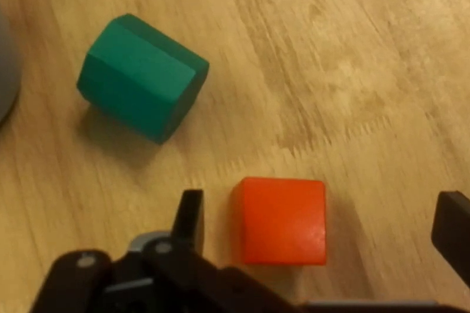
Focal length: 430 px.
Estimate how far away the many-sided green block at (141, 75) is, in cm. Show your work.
Real size: about 3.7 cm
Endpoints: (115, 118), (166, 36)
Apparent size = sqrt((166 - 115)^2 + (118 - 36)^2) = 97 px
Distance = focal length * real size / apparent size = 430 * 3.7 / 97 = 16.4 cm
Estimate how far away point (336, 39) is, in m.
0.215
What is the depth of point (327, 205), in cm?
19.7
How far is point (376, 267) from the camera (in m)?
0.195
